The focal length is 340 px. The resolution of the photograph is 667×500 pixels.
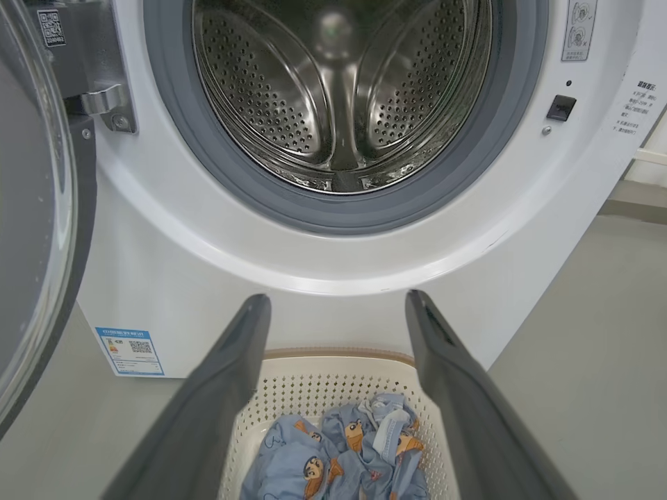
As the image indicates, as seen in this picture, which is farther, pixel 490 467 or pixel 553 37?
pixel 553 37

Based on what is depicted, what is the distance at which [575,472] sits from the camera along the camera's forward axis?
0.469m

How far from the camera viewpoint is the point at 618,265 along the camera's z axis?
0.953m

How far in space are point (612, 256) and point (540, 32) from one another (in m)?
1.013

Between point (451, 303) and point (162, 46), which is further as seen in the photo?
point (451, 303)

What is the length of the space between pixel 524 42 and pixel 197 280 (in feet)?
1.248

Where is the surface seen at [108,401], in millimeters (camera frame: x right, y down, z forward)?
(-309, 208, 478)

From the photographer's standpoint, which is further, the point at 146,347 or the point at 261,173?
the point at 146,347

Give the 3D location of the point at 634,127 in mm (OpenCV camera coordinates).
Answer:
(277, -113, 294)

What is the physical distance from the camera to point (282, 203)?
1.142 ft

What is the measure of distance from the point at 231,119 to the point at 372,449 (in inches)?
15.15

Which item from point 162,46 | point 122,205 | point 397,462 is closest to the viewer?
point 162,46

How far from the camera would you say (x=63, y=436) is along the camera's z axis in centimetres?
43.6

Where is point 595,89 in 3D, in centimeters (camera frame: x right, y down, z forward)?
(23.2, -14.3, 28.5)

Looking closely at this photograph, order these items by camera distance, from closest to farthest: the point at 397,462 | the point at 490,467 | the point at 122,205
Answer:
the point at 490,467 → the point at 122,205 → the point at 397,462

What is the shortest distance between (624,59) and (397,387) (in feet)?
1.408

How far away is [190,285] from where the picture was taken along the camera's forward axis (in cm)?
38.3

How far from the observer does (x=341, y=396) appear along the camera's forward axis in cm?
48.3

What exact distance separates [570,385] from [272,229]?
23.71 inches

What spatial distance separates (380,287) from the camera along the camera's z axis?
0.409 metres

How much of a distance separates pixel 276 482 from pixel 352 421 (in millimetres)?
117

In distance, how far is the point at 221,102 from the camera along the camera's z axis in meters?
0.298

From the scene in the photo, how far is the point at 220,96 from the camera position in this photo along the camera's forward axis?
29.5 cm
